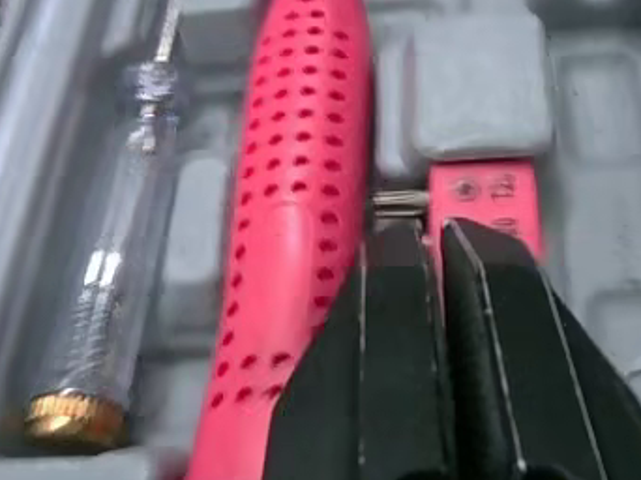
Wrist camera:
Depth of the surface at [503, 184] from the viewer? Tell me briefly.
109 millimeters.
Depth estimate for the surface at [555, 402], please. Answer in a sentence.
The camera is 61 millimeters from the surface at [555, 402].
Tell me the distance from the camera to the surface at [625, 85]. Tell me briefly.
Around 129 millimeters.
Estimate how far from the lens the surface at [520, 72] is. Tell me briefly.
Looks like 116 millimeters.
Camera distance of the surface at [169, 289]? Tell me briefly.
About 119 millimeters.
